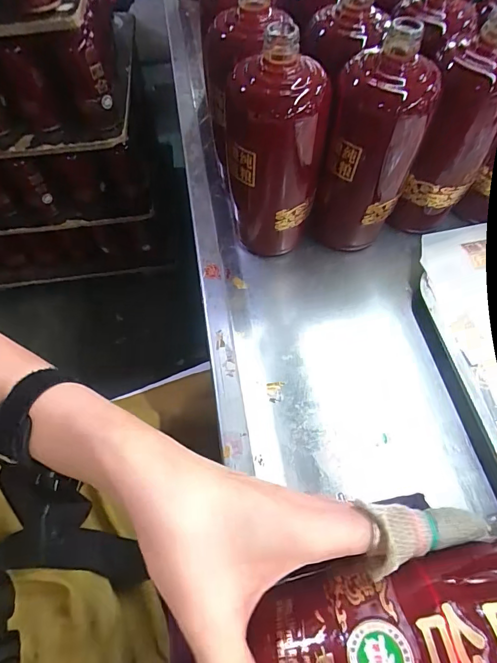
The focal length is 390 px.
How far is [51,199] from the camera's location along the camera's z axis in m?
0.957

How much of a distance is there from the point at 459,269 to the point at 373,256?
85 mm

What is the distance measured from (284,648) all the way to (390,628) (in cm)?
4.8

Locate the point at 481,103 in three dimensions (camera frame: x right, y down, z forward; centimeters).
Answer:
(19.7, -19.2, 33.2)

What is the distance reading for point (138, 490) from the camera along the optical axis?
179 mm

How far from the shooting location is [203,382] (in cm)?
56.1

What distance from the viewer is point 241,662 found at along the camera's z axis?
6.28 inches

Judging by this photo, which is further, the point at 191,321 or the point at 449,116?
the point at 191,321

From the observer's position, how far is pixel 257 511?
178 millimetres

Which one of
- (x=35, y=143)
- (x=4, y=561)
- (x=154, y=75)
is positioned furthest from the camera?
(x=154, y=75)

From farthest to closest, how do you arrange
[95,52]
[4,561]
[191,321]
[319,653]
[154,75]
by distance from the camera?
[154,75] > [191,321] > [95,52] > [4,561] > [319,653]

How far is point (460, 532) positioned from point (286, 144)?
0.291 metres

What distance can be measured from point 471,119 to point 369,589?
37.2cm

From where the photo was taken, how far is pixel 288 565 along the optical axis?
0.564 ft

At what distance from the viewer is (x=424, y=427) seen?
330 millimetres

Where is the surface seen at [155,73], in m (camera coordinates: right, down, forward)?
(-0.498, -1.387, 2.108)

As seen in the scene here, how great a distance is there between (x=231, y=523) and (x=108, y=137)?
88.8 centimetres

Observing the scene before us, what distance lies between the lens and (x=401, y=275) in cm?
40.8

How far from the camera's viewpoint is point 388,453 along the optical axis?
0.317 m

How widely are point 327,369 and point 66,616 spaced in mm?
272

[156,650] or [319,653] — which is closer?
[319,653]

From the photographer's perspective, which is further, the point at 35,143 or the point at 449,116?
the point at 35,143

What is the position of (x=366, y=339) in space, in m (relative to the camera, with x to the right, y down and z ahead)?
(0.111, 0.008, 0.370)
